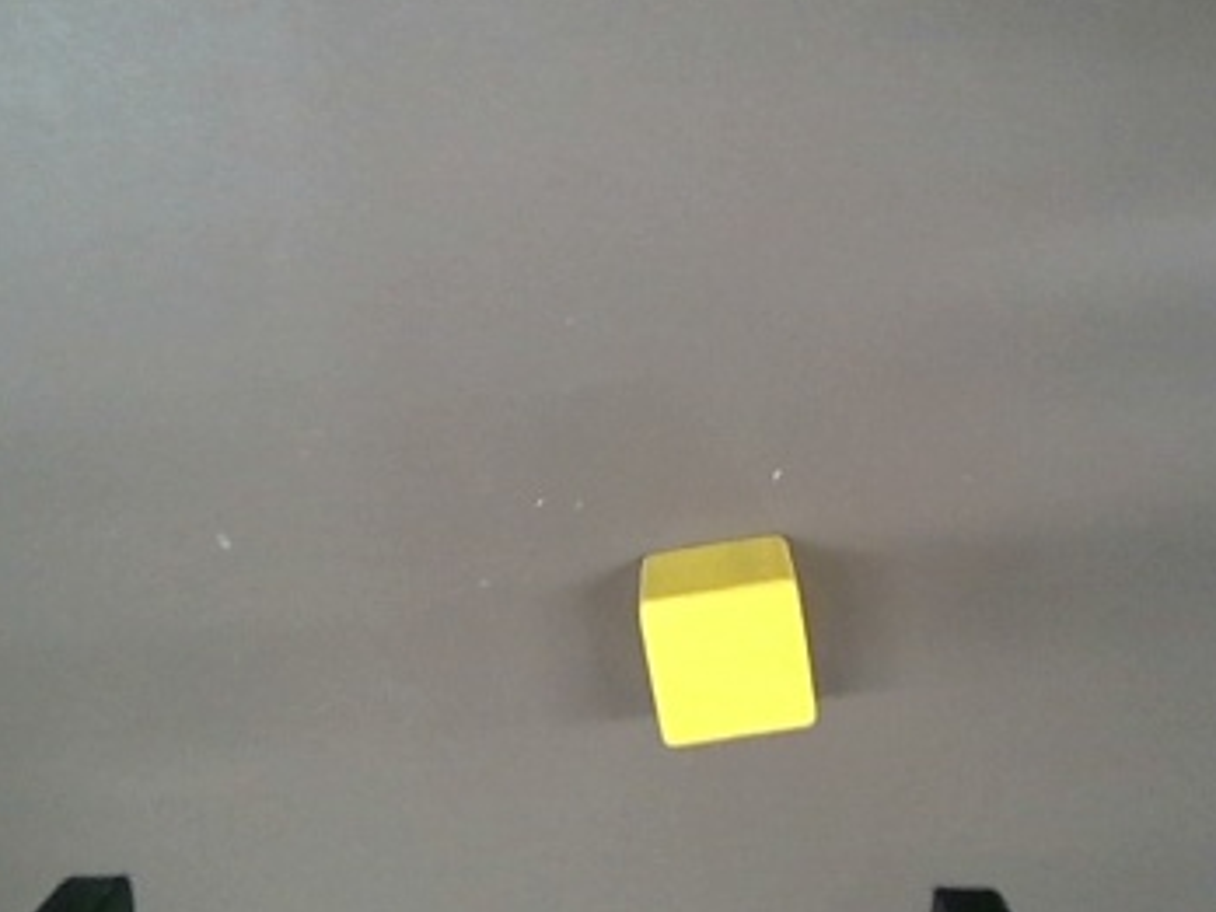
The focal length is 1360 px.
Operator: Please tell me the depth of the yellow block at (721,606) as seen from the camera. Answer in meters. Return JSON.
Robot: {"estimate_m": 0.412}
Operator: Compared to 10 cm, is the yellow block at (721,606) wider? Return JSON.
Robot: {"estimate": false}
